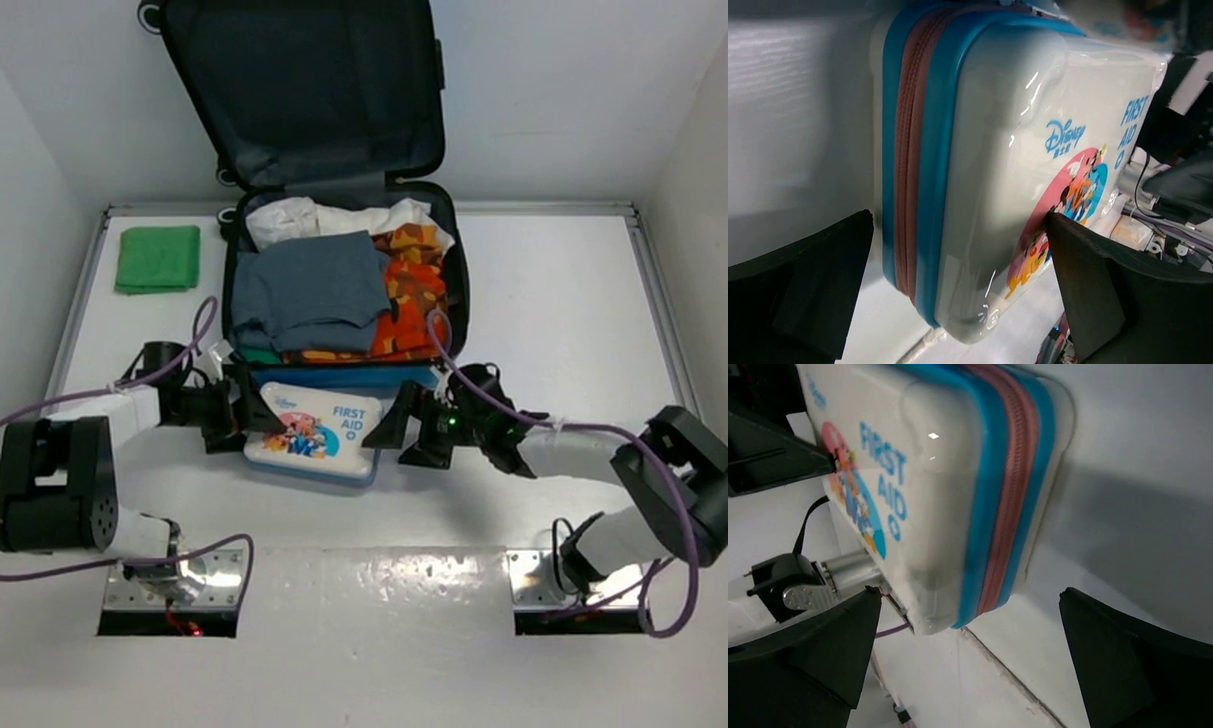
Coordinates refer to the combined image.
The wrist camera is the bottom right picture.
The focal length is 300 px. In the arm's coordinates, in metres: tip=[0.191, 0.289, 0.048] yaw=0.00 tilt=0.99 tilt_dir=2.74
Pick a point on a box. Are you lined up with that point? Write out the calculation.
Box: pixel (948, 477)
Going straight down, the gripper lands at: (1051, 556)
Gap right in the image: about -0.006 m
Gap up in the image: about 0.058 m
Image right, in the arm's axes = (cos(yaw), sin(yaw)) = (cos(0.00), sin(0.00)) = (1.000, 0.000)
Image up, in the arm's axes = (-sin(yaw), cos(yaw)) = (0.000, 1.000)
Move = gap right * image right + gap up * image up = -0.006 * (1.000, 0.000) + 0.058 * (0.000, 1.000) = (-0.006, 0.058) m
New position = tip + move = (0.191, 0.289) + (-0.006, 0.058) = (0.185, 0.347) m
Distance to move = sqrt((-0.006)^2 + 0.058^2) = 0.058 m
Lined up (within 0.02 m)? 0.058 >= 0.02, so no
